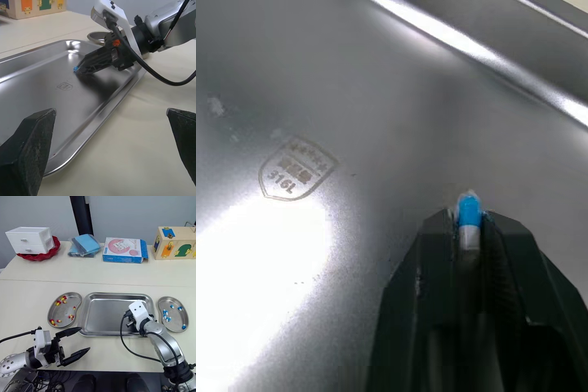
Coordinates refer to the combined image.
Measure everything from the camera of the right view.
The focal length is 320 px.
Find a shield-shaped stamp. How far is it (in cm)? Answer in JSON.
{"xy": [294, 167], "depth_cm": 10.8}
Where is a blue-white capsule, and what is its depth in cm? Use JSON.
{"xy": [467, 212], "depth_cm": 10.0}
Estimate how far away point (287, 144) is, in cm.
11.2
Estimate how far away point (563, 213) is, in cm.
11.8
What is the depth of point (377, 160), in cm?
11.5
